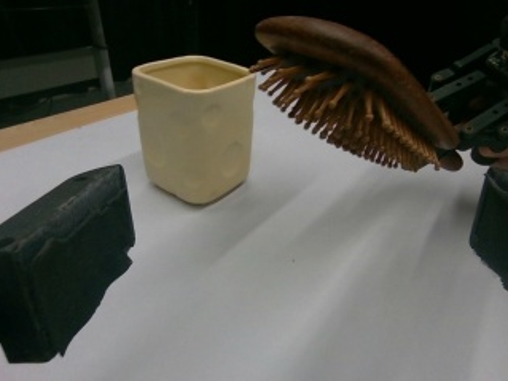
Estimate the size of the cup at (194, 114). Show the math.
Actual size ≈ 13.9 cm
Opposite edges: (194, 56), (194, 204)
Size in the image = 204 - 56 = 148 px
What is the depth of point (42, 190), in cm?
31.7
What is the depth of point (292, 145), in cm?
43.5
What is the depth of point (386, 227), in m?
0.321
